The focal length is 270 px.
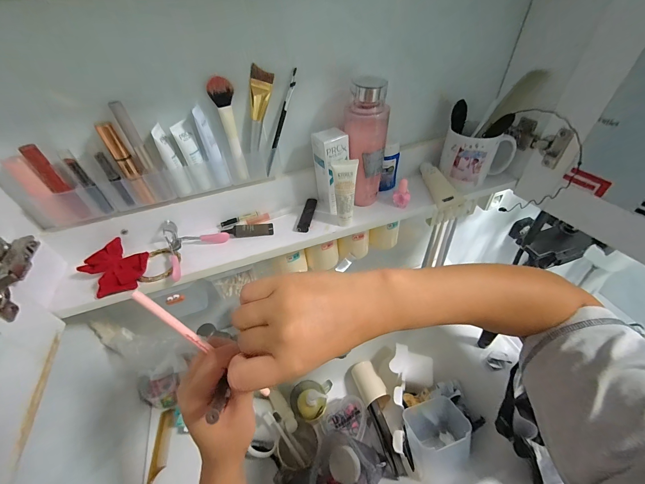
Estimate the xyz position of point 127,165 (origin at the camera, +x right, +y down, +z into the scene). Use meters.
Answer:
(-0.250, -0.098, 0.347)

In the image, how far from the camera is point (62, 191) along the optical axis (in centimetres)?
34.2

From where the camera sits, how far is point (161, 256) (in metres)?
0.412

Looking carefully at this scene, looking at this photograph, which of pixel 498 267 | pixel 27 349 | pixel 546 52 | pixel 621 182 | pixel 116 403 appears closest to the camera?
pixel 498 267

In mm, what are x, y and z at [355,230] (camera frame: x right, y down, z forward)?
(54, -18, 437)

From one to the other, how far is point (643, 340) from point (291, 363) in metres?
2.412

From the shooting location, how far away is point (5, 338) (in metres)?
0.278

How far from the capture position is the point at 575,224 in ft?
1.430

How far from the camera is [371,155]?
40.1 cm

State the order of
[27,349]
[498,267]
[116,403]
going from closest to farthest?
[498,267]
[27,349]
[116,403]

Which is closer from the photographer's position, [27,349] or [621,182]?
[27,349]

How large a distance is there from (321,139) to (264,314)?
0.282 meters

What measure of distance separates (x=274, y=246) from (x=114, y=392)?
39.2 centimetres

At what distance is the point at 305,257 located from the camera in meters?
0.514

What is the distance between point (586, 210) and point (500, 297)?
0.324 metres

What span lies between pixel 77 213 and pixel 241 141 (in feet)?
0.779

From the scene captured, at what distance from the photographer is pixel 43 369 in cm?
31.0

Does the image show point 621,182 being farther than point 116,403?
No

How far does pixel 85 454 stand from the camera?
379mm

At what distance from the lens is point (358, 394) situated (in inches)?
26.28

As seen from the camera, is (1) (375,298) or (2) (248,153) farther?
(2) (248,153)

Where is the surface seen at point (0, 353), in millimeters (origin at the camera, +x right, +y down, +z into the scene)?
(-322, 111, 271)

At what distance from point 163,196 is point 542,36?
62.1cm
